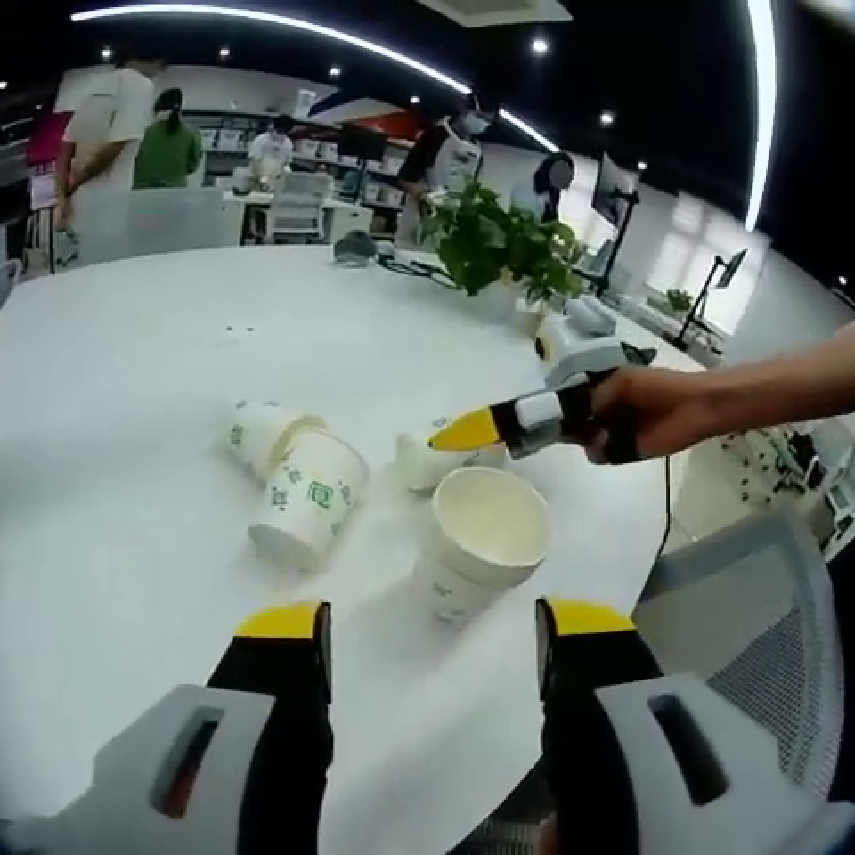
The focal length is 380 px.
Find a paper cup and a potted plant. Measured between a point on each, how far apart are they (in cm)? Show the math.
Paper cup: pixel (316, 485), depth ≈ 24.5 cm
Potted plant: pixel (488, 244), depth ≈ 71.3 cm
Difference in the image plane ≈ 46.5 cm
Depth difference = 71.3 - 24.5 = 46.8 cm
Straight-line distance = √(difference in the image plane² + depth difference²) = √(46.5² + 46.8²) = 66.0 cm
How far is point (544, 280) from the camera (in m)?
0.786
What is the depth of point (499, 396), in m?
0.552
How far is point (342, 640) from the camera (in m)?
0.216
